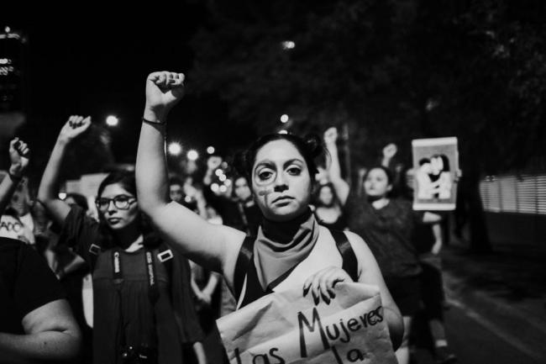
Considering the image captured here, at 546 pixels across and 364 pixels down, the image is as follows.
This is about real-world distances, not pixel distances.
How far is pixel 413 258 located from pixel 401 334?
3499 millimetres

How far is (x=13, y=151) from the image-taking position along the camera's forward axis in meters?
3.85

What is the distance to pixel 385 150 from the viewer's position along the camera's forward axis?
26.0ft

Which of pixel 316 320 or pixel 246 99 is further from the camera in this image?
pixel 246 99

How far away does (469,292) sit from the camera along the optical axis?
11.3 metres

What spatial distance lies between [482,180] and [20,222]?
18.3 m

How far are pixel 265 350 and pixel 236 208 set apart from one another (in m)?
6.33

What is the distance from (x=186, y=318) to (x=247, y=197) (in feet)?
14.9

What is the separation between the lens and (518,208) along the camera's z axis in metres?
19.3

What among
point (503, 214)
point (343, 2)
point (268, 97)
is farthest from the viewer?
point (268, 97)

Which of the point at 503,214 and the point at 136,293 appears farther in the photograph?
the point at 503,214

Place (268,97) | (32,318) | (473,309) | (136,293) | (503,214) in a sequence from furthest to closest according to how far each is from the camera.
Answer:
(268,97) → (503,214) → (473,309) → (136,293) → (32,318)

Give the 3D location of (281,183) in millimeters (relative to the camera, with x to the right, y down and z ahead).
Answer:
(33, 6, 2713)

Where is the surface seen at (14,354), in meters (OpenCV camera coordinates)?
(-0.79, 0.53, 2.19)

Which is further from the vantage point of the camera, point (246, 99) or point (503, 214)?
point (246, 99)

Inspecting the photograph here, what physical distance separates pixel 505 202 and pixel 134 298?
60.8 feet

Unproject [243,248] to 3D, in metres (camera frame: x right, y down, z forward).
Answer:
(-0.12, 0.26, 2.81)

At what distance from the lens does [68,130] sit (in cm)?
392

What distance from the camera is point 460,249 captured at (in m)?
18.7

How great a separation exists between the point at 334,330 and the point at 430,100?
45.4ft

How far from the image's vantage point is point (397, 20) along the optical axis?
14.7 m

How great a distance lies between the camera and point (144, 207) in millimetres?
2668

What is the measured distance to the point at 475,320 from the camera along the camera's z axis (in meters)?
9.60
